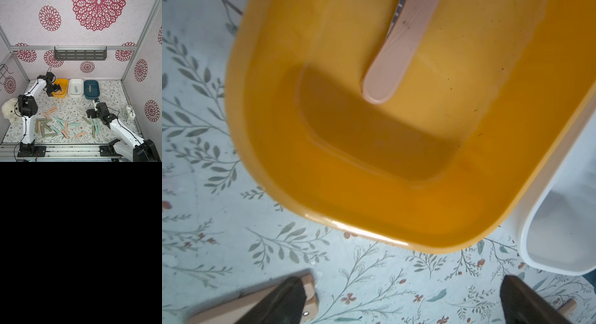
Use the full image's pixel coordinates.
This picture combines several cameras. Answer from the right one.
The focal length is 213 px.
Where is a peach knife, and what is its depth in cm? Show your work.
Pixel: (401, 45)
Edges: (388, 31), (418, 45)
Span in pixels = sqrt((418 - 388)**2 + (45 - 31)**2) = 33 px
Real span ~ 2.0 cm
Distance from the camera = focal length * real span / span in pixels = 213 * 2.0 / 33 = 12.9 cm
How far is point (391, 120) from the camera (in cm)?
15.8
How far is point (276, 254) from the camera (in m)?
0.172
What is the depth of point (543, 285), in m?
0.324
